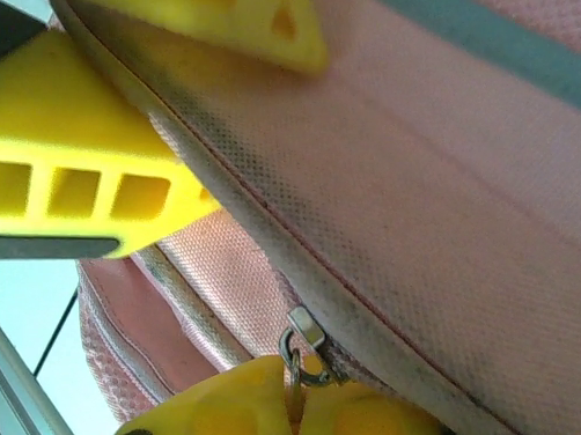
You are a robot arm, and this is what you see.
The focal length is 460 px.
Query: Estimate the camera's range to the spot at column 370, row 263. Give it in centimetres.
Result: 6.9
Query: I want to know how far the spot at column 482, row 211 is from the camera. Give it in centimetres.
Result: 7.2
Query: Give the depth of the spot at column 50, row 185 relative to the camera. Give it in centimetres.
Result: 7.6
Query: What's the distance to the spot at column 200, row 297 from the camera position in centimetres?
Result: 11.6
Query: So how far away from us is the spot at column 566, row 31 in this picture in centimetres?
Result: 7.5
